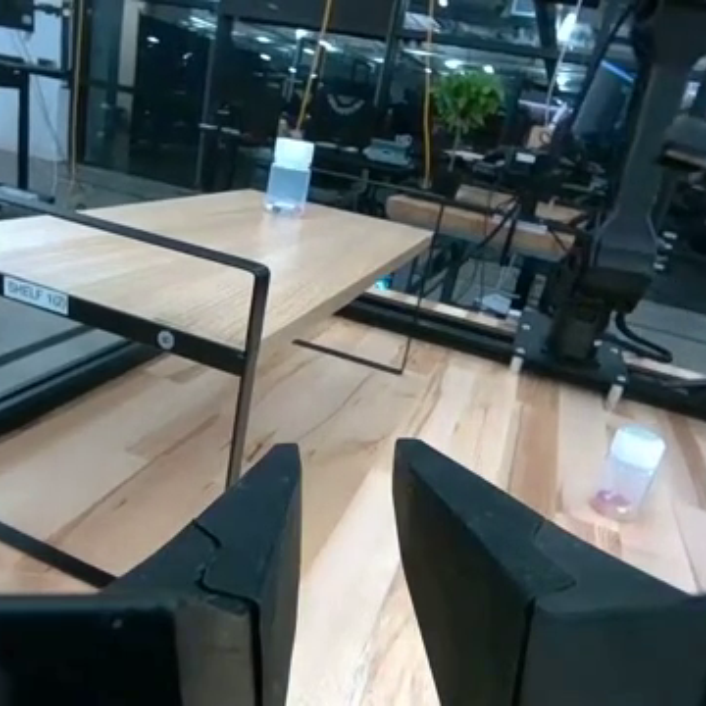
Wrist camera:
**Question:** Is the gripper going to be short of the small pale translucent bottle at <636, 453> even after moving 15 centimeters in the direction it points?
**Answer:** Yes

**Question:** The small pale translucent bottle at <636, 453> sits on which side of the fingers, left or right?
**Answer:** Right

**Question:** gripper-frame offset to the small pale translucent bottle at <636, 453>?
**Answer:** Right by 23.6 centimeters; down by 16.0 centimeters; forward by 30.2 centimeters

